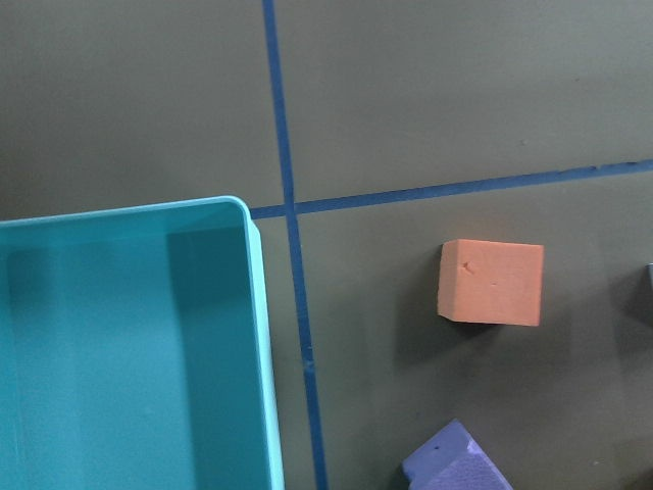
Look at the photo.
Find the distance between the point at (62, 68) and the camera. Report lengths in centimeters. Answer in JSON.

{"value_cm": 41.7}

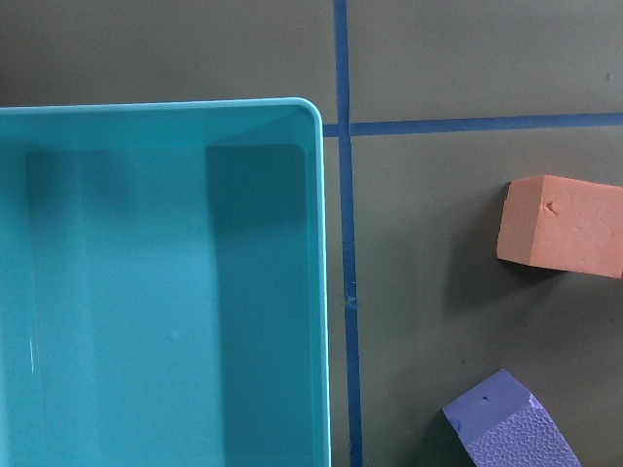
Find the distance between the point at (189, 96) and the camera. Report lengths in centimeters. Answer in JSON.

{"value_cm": 35.1}

